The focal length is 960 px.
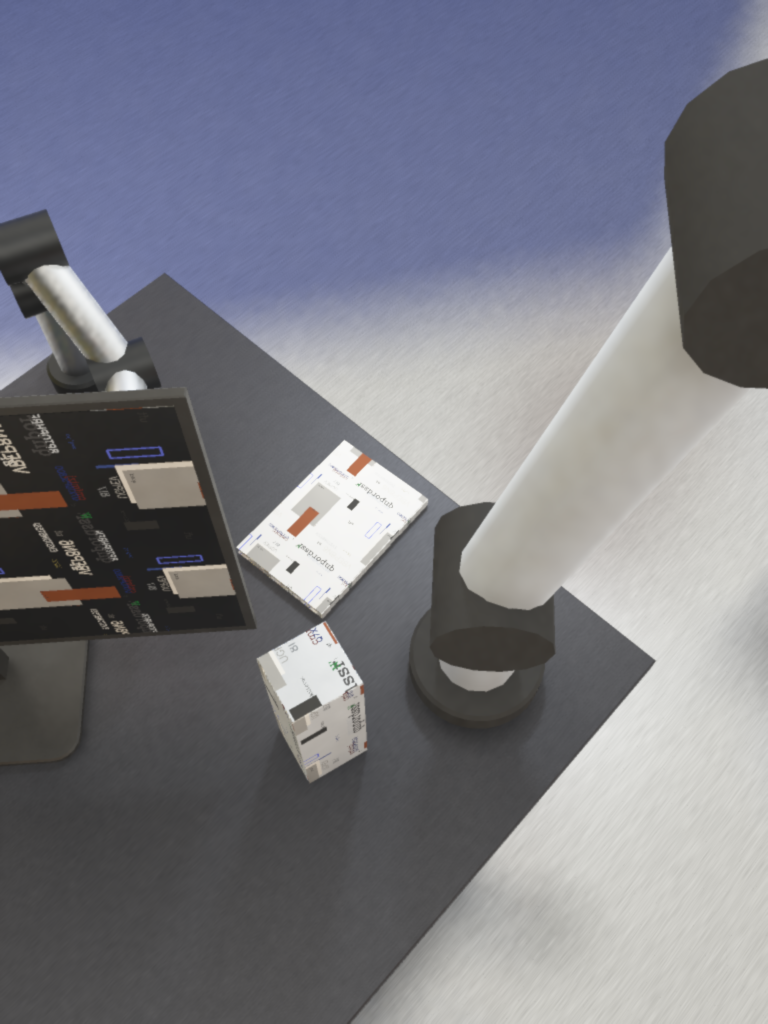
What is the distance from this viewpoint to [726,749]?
185.1cm

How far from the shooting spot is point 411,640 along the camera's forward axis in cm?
102.0

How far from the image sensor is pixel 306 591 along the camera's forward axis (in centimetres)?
106.8

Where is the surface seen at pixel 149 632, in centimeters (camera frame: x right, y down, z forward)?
(-22.3, 11.5, 91.4)

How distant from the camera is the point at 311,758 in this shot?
909mm

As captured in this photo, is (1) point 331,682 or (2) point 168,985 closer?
(1) point 331,682

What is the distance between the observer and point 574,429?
0.615 meters

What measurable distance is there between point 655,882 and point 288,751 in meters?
1.033

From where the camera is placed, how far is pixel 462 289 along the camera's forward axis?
2.415 metres

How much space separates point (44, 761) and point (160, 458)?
480mm

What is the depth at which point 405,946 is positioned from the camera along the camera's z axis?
0.905 meters

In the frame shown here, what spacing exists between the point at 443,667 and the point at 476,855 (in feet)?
0.609

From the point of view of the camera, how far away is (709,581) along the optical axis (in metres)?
2.023

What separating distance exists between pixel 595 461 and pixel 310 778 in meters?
0.508

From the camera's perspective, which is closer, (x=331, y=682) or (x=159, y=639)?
(x=331, y=682)

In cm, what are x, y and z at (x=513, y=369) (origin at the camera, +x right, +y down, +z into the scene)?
(30.9, -34.0, 229.3)

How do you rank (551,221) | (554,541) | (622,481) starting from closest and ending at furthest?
(622,481)
(554,541)
(551,221)
